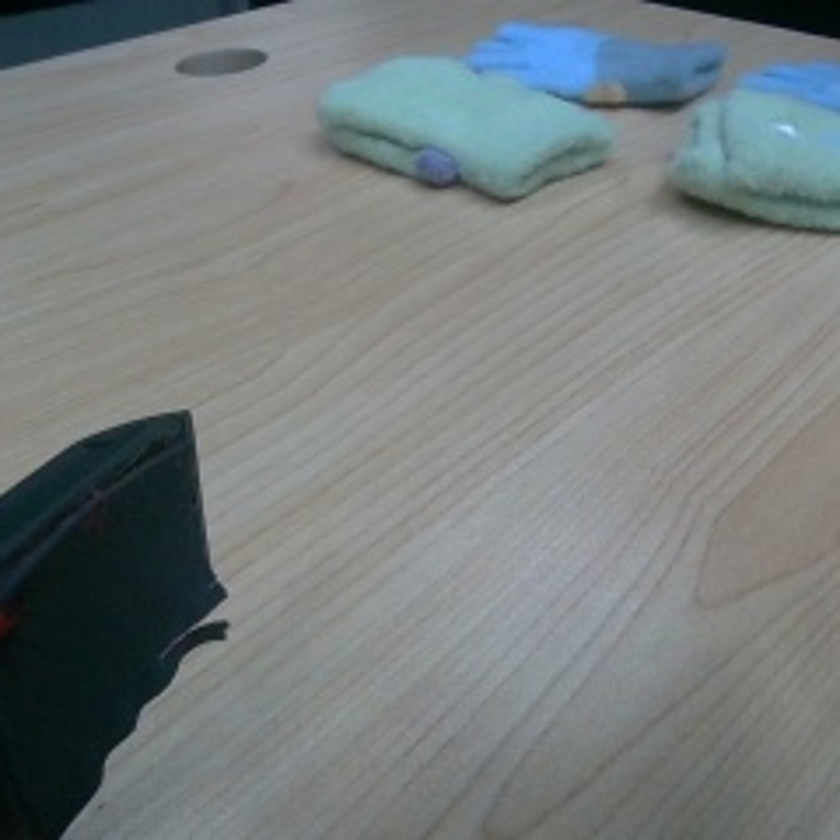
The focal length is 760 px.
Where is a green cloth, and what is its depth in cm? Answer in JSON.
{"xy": [519, 138], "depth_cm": 28.2}
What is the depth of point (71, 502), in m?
0.069
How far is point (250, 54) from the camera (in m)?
0.431
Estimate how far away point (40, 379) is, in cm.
20.6
